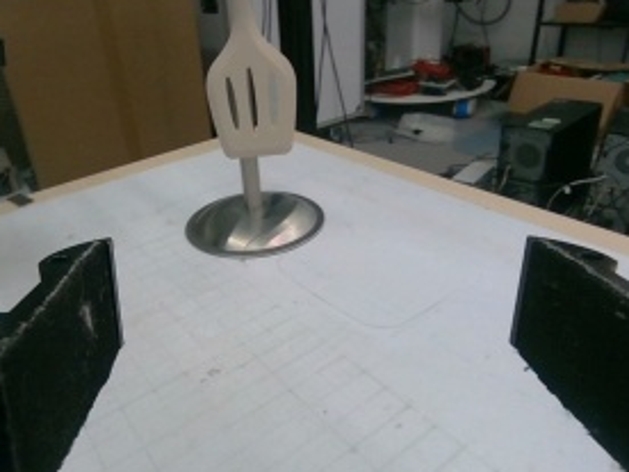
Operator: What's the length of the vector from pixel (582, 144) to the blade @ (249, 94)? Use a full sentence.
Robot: The 3D distance between pixel (582, 144) and the blade @ (249, 94) comes to 166 centimetres.
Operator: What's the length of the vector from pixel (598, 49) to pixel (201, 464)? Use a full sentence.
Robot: The 3D distance between pixel (598, 49) and pixel (201, 464) comes to 352 centimetres.
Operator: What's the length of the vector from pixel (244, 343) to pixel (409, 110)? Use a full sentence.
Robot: The 3D distance between pixel (244, 343) and pixel (409, 110) comes to 303 centimetres.
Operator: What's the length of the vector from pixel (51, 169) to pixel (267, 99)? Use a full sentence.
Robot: The 3D distance between pixel (51, 169) and pixel (267, 99) comes to 172 centimetres.
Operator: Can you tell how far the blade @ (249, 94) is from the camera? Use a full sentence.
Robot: Along the camera's viewing axis, the blade @ (249, 94) is 46 centimetres out.
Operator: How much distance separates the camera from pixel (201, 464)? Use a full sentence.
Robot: From where the picture was taken, pixel (201, 464) is about 27 centimetres away.
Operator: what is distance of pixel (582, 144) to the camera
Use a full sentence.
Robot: The estimated depth of pixel (582, 144) from the camera is 179 centimetres.
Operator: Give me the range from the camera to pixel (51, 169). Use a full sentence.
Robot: Pixel (51, 169) appears at a camera distance of 186 centimetres.
